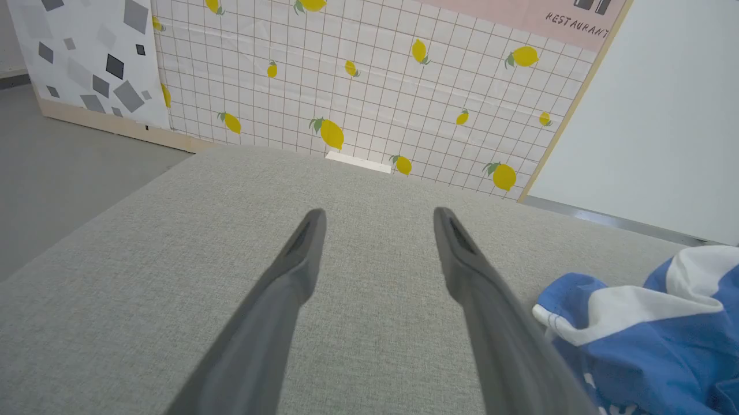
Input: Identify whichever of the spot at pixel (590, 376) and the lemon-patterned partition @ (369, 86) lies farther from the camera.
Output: lemon-patterned partition @ (369, 86)
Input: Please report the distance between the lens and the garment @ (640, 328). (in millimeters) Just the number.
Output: 181
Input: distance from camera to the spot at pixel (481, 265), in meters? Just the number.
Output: 0.082
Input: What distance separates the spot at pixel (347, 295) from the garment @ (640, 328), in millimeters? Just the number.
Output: 206
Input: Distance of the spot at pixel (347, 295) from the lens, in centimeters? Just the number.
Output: 22.9
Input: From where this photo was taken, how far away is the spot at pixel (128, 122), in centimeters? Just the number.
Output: 100.2
